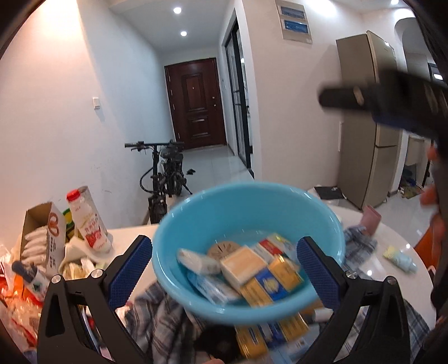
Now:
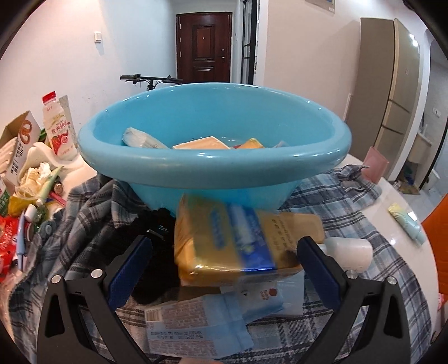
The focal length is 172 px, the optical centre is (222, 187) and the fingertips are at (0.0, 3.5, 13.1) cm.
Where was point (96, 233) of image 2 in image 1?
[180, 331]
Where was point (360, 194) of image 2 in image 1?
[359, 253]
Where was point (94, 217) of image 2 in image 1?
[175, 322]
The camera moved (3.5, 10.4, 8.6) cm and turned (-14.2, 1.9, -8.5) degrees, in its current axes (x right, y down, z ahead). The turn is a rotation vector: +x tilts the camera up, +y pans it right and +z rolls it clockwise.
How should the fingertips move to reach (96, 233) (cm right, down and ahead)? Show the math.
Same point in image 1: (180, 331)
Lens distortion: too large to triangulate
Depth: about 14.2 cm
Right of the camera: about -13.4 cm
Down from the camera: about 4.9 cm
Offset = (right, down, depth) - fingertips = (-13.4, 4.9, 14.2) - (0.0, 3.5, 13.1) = (-13.4, 1.4, 1.1) cm
Between the fingers? no
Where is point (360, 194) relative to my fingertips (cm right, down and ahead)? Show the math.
Same point in image 1: (359, 253)
Lens distortion: too large to triangulate
Depth: about 22.7 cm
Right of the camera: about 23.7 cm
Down from the camera: about 1.3 cm
Offset = (right, down, depth) - fingertips = (23.7, 1.3, 22.7) - (0.0, 3.5, 13.1) = (23.7, -2.2, 9.6) cm
Between the fingers? no
